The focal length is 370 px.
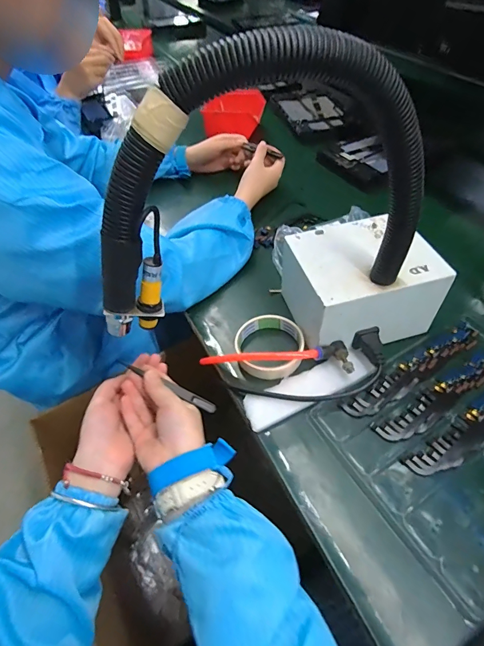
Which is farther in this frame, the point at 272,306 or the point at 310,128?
the point at 310,128

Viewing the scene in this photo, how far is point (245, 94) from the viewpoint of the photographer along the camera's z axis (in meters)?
0.879

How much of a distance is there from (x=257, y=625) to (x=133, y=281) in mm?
265

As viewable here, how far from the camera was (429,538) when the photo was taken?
33.5 cm

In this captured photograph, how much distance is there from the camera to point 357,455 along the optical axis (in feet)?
1.248

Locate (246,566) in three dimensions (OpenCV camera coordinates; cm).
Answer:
(0.3, 17.0, 25.8)

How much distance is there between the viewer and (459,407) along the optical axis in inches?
16.05

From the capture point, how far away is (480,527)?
1.101 feet

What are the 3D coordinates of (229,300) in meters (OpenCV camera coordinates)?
(-0.019, -0.034, 0.565)

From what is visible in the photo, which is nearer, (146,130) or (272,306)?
(146,130)

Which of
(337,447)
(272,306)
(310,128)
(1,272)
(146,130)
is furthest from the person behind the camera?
(310,128)

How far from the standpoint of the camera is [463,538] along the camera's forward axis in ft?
1.091

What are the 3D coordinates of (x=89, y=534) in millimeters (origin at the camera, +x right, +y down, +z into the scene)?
(-128, 177, 309)

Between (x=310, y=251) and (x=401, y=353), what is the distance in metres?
0.169

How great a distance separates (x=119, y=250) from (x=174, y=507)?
0.679 ft

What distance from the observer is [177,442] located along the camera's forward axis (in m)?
0.321

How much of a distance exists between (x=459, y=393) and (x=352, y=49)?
1.179ft

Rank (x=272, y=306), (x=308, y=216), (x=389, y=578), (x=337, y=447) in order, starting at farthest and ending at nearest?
(x=308, y=216)
(x=272, y=306)
(x=337, y=447)
(x=389, y=578)

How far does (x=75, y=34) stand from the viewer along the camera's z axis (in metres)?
0.470

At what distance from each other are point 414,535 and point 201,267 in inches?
15.34

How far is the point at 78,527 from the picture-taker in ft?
1.011

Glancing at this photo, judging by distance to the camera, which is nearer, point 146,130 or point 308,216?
point 146,130
